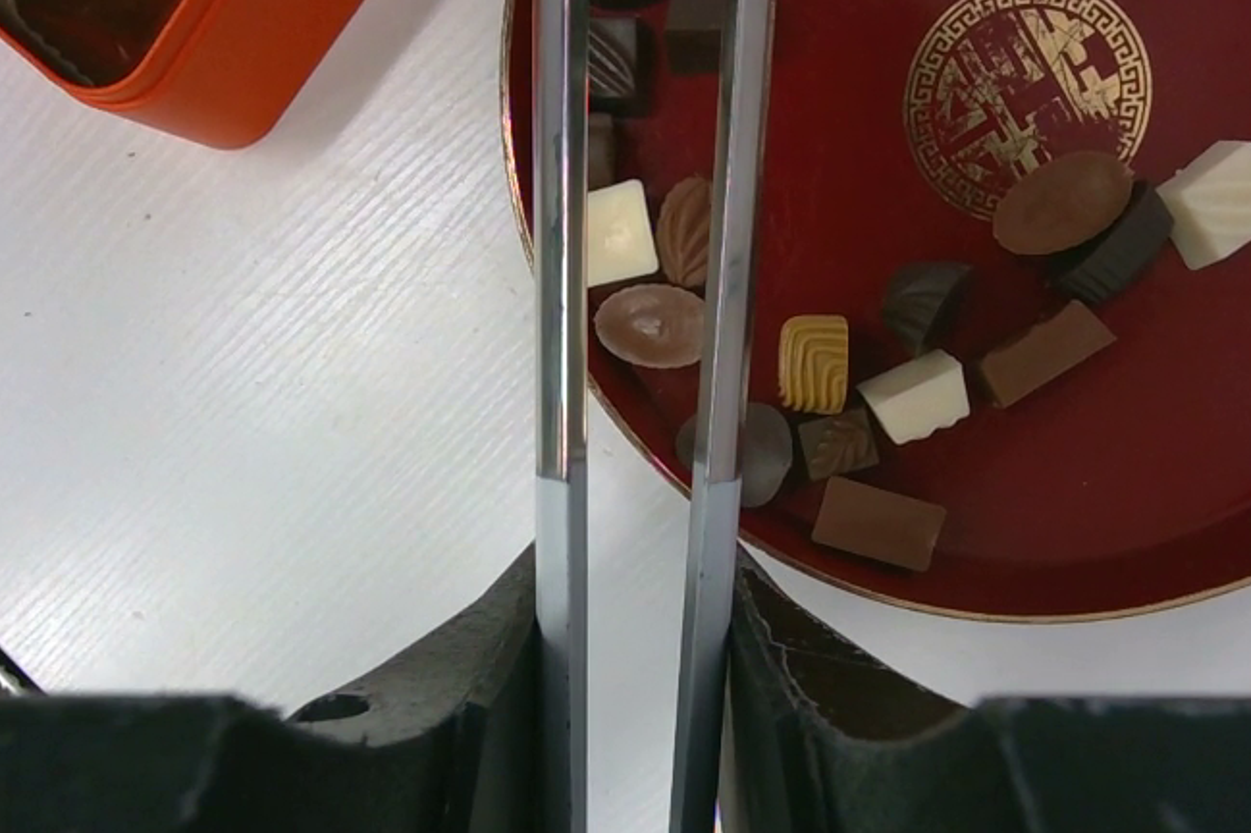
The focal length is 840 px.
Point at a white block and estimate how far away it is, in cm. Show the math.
Position in the image: (1228, 199)
Opposite edges: (1193, 161), (1248, 242)
Span in the image = √((1248 − 1193)² + (242 − 161)²) = 98 px
True span ≈ 2.7 cm
Depth = focal length × true span / span in the image = 840 × 2.7 / 98 = 23.1 cm
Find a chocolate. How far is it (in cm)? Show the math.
Position in the image: (883, 527)
Opposite edges: (821, 508), (936, 541)
Span in the image = √((936 − 821)² + (541 − 508)²) = 120 px
True span ≈ 3.6 cm
Depth = focal length × true span / span in the image = 840 × 3.6 / 120 = 25.2 cm
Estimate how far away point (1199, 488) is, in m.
0.255
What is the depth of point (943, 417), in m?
0.237
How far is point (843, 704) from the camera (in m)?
0.074
